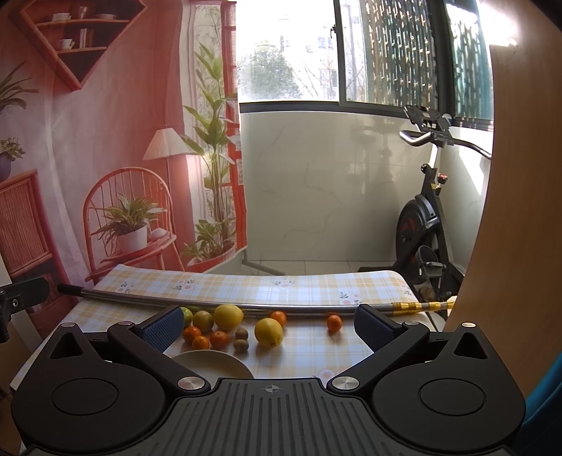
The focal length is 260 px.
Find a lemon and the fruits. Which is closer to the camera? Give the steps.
Lemon: at (269, 332), depth ≈ 48.3 cm
Fruits: at (228, 328), depth ≈ 53.7 cm
Comparison: 48.3 < 53.7
Closer: lemon
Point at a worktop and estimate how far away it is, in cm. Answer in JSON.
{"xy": [309, 347], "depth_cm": 49.7}
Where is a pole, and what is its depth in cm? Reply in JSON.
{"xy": [246, 304], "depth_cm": 58.7}
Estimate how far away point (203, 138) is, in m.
1.126
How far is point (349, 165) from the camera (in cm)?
149.3
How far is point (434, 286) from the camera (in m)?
0.940
